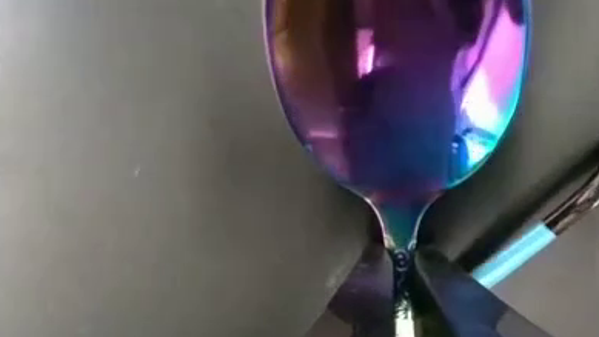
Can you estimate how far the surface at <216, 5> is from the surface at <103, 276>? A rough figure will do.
7 cm.
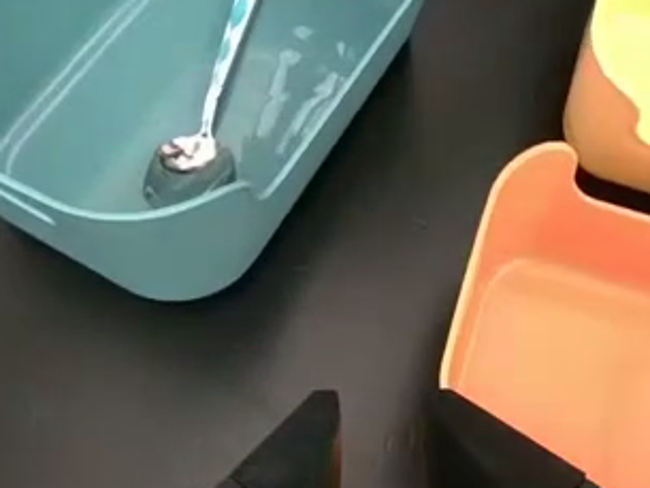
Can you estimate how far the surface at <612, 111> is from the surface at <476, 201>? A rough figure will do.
8 cm.
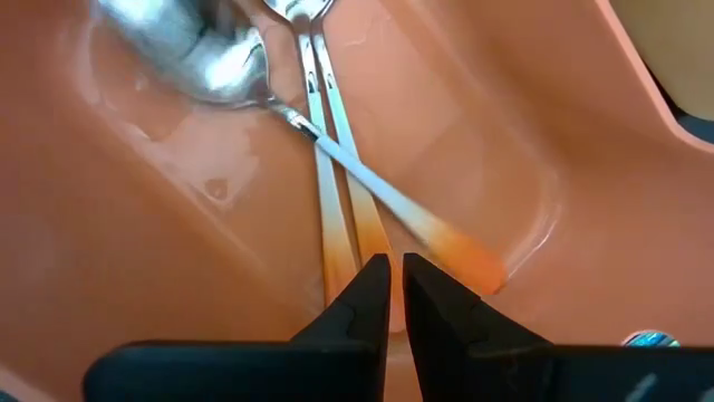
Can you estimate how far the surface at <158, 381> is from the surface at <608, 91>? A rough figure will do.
13 cm.
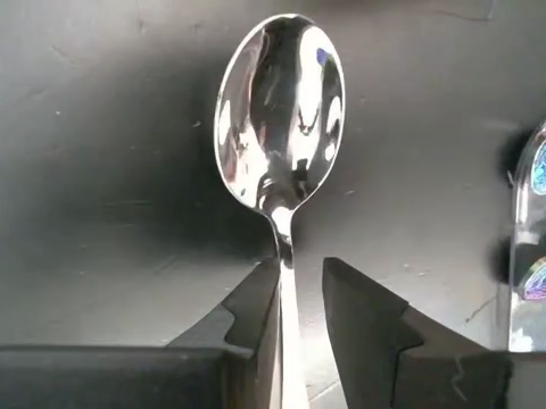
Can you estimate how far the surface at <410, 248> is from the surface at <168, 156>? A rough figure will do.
9 cm.
